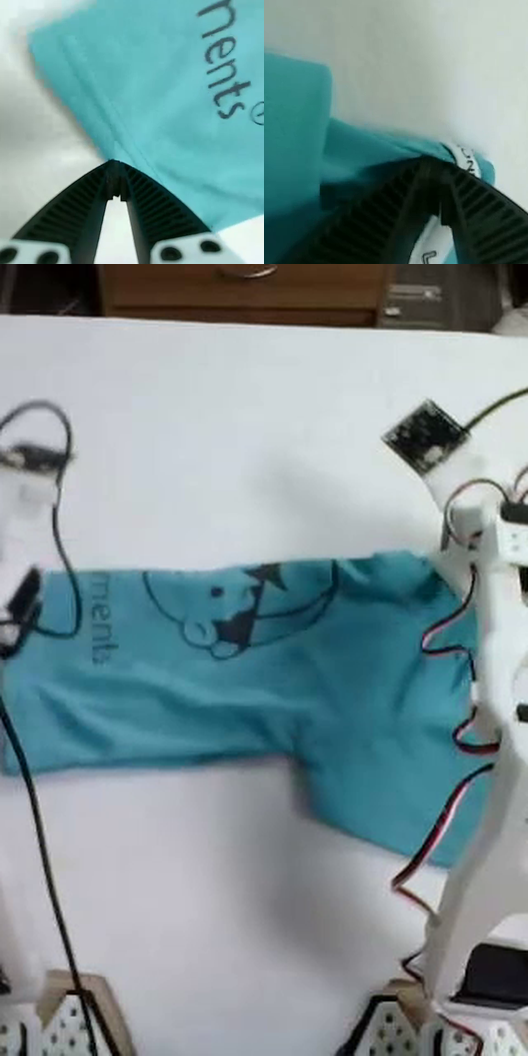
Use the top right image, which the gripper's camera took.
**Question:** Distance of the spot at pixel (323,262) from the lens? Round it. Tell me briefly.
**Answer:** 9 cm, roughly.

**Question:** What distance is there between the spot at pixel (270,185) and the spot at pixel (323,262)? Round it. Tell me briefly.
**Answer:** My estimate is 4 cm.

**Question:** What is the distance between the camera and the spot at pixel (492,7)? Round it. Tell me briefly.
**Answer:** It's about 13 cm away.

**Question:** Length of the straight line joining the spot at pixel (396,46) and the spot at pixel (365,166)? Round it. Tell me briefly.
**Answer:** ~4 cm

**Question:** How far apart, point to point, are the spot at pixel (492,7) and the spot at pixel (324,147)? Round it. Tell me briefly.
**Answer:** Around 7 cm, point to point.

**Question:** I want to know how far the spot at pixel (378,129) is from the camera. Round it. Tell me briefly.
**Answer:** The depth is 13 cm.

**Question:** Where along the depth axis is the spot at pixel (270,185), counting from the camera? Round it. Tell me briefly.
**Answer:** The depth is 12 cm.

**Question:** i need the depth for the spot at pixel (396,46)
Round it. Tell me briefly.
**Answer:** It's 13 cm away.

